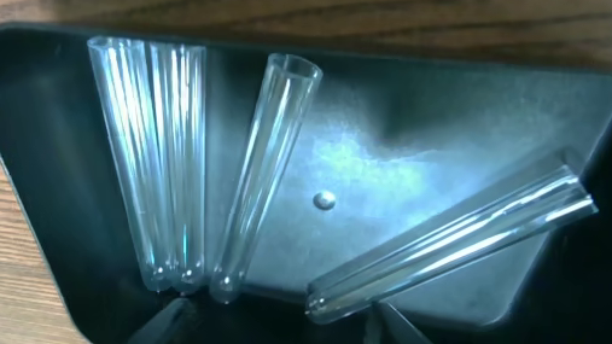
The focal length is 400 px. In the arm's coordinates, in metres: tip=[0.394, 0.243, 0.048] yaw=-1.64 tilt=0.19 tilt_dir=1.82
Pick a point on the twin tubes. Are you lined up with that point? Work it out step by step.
Twin tubes: pixel (164, 163)
Where the gripper would land: (314, 198)
Offset right in the image ≈ -0.058 m
Offset up in the image ≈ 0.010 m
Image right, in the arm's axes = (cos(yaw), sin(yaw)) = (cos(-1.64), sin(-1.64)) = (-0.069, -0.998)
Image up, in the arm's axes = (-sin(yaw), cos(yaw)) = (0.998, -0.069)
Move = offset right × image right + offset up × image up = -0.058 × (-0.069, -0.998) + 0.010 × (0.998, -0.069) = (0.014, 0.057) m
Target = tip + move = (0.394, 0.243) + (0.014, 0.057) = (0.408, 0.300) m
Distance to move = √(0.014² + 0.057²) = 0.059 m
Lined up (within 0.02 m)? 0.059 ≥ 0.02, so no
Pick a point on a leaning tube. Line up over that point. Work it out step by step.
Leaning tube: pixel (263, 163)
Where the gripper would land: (314, 198)
Offset right in the image ≈ -0.019 m
Offset up in the image ≈ 0.013 m
Image right, in the arm's axes = (cos(yaw), sin(yaw)) = (cos(-1.64), sin(-1.64)) = (-0.069, -0.998)
Image up, in the arm's axes = (-sin(yaw), cos(yaw)) = (0.998, -0.069)
Move = offset right × image right + offset up × image up = -0.019 × (-0.069, -0.998) + 0.013 × (0.998, -0.069) = (0.014, 0.018) m
Target = tip + move = (0.394, 0.243) + (0.014, 0.018) = (0.408, 0.261) m
Distance to move = √(0.014² + 0.018²) = 0.023 m
Lined up before moving (within 0.02 m)? 0.023 ≥ 0.02, so no
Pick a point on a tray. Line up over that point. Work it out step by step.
Tray: pixel (40, 163)
Where the gripper would land: (314, 198)
Offset right in the image ≈ -0.083 m
Offset up in the image ≈ 0.022 m
Image right, in the arm's axes = (cos(yaw), sin(yaw)) = (cos(-1.64), sin(-1.64)) = (-0.069, -0.998)
Image up, in the arm's axes = (-sin(yaw), cos(yaw)) = (0.998, -0.069)
Move = offset right × image right + offset up × image up = -0.083 × (-0.069, -0.998) + 0.022 × (0.998, -0.069) = (0.028, 0.081) m
Target = tip + move = (0.394, 0.243) + (0.028, 0.081) = (0.422, 0.324) m
Distance to move = √(0.028² + 0.081²) = 0.086 m
Lined up before moving (within 0.02 m)? 0.086 ≥ 0.02, so no
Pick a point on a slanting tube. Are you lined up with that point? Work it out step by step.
Slanting tube: pixel (452, 243)
Where the gripper would land: (314, 198)
Offset right in the image ≈ 0.054 m
Offset up in the image ≈ -0.012 m
Image right, in the arm's axes = (cos(yaw), sin(yaw)) = (cos(-1.64), sin(-1.64)) = (-0.069, -0.998)
Image up, in the arm's axes = (-sin(yaw), cos(yaw)) = (0.998, -0.069)
Move = offset right × image right + offset up × image up = 0.054 × (-0.069, -0.998) + (-0.012) × (0.998, -0.069) = (-0.016, -0.053) m
Target = tip + move = (0.394, 0.243) + (-0.016, -0.053) = (0.378, 0.190) m
Distance to move = √((-0.016)² + (-0.053)²) = 0.055 m
Lined up (within 0.02 m)? 0.055 ≥ 0.02, so no
